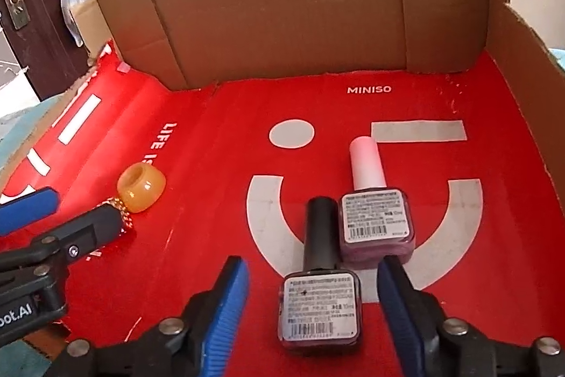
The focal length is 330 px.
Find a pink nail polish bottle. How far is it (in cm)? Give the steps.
Position in the image: (378, 228)
Endpoints: (340, 203), (407, 198)
Size in pixels = sqrt((407 - 340)^2 + (203 - 198)^2) = 67 px
Actual size ≈ 3.2 cm
Depth = focal length * actual size / size in pixels = 330 * 3.2 / 67 = 15.8 cm
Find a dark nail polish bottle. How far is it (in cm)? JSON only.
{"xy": [320, 298], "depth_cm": 12.7}
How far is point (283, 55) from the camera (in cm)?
27.1
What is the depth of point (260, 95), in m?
0.273
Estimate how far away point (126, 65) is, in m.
0.293
